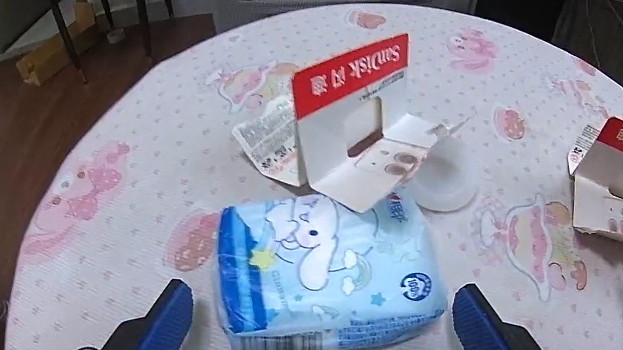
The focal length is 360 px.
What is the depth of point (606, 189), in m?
0.153
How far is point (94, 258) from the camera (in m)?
0.132
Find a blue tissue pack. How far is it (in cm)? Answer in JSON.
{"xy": [311, 276], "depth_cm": 11.8}
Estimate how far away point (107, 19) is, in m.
1.293
